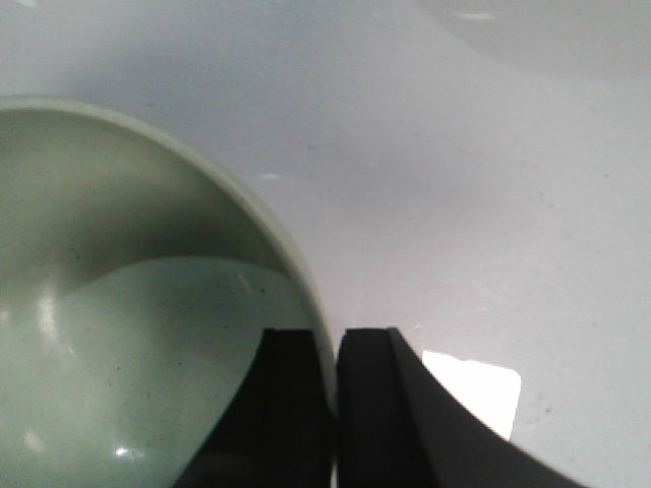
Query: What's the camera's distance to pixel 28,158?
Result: about 0.148 metres
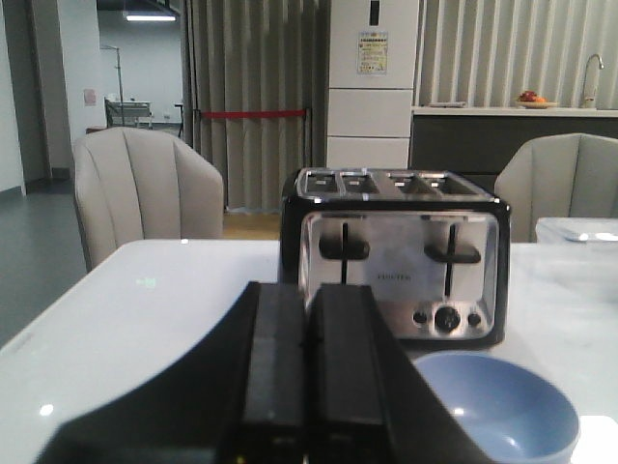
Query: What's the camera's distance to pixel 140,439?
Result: about 0.062 metres
